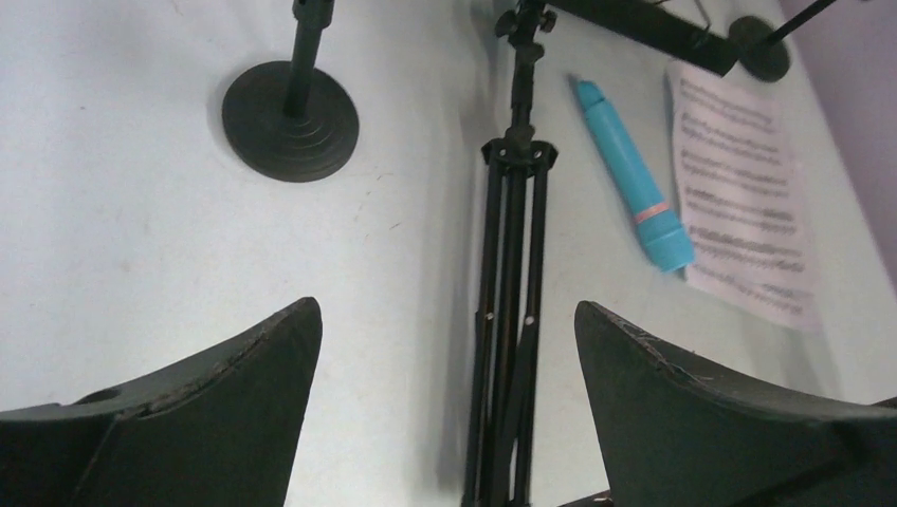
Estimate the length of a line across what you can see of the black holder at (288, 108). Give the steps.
Real size ≈ 9.9 cm
Edge pixels: (222, 107), (338, 83)
Apparent size = √((338 - 222)² + (107 - 83)²) = 118 px
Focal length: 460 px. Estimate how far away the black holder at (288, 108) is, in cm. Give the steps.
Depth = focal length × real size / apparent size = 460 × 9.9 / 118 = 38.6 cm
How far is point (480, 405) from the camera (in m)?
0.349
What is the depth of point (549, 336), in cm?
43.0
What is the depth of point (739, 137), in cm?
61.6
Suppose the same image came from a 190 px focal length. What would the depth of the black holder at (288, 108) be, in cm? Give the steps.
Depth = focal length × real size / apparent size = 190 × 9.9 / 118 = 15.9 cm
